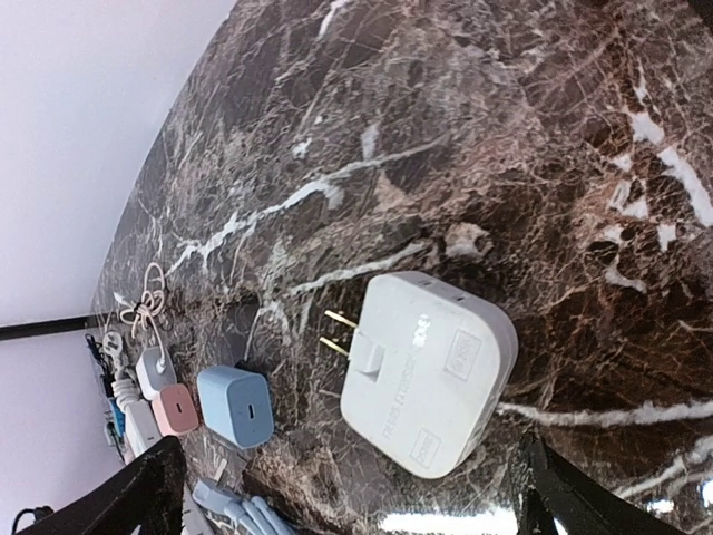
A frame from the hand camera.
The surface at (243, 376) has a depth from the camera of 201 mm.
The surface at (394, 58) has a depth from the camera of 133 mm.
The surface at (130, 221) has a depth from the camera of 391 mm.
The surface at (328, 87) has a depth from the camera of 159 mm.
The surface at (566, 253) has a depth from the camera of 98 mm.
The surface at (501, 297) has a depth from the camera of 114 mm.
